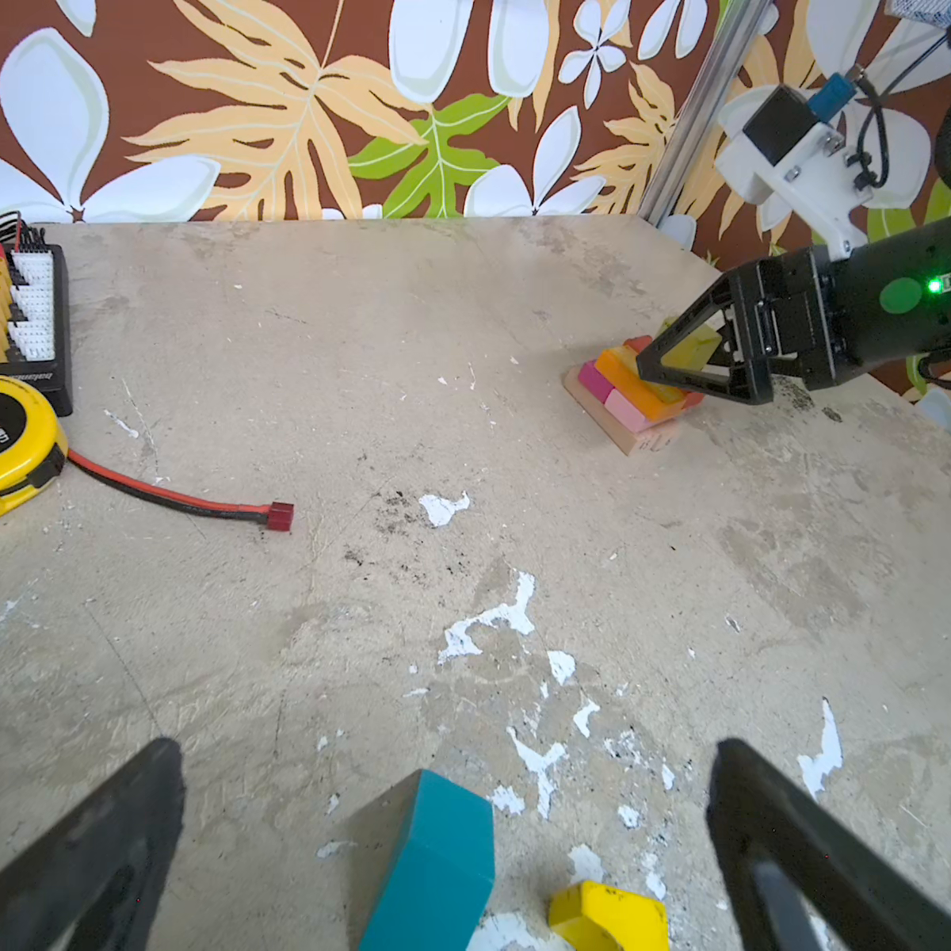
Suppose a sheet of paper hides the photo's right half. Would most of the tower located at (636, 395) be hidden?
yes
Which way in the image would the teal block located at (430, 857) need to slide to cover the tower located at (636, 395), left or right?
right
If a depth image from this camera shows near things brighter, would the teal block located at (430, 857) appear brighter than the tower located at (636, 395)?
yes
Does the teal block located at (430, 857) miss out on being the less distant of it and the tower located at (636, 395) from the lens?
no
